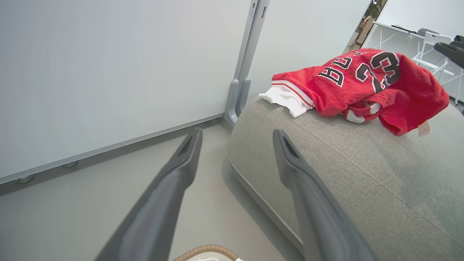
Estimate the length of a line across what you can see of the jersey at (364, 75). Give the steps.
True size ≈ 14.3 cm
Opposite edges: (352, 121), (371, 49)
Size in pixels = √((371 - 352)² + (121 - 49)²) = 74 px
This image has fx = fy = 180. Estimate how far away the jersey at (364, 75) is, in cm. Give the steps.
Depth = focal length × true size / size in pixels = 180 × 14.3 / 74 = 34.8 cm
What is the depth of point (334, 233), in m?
0.05
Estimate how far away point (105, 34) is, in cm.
35.7
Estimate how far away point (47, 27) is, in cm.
29.1
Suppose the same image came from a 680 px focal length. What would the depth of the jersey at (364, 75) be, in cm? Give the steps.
Depth = focal length × true size / size in pixels = 680 × 14.3 / 74 = 131.4 cm
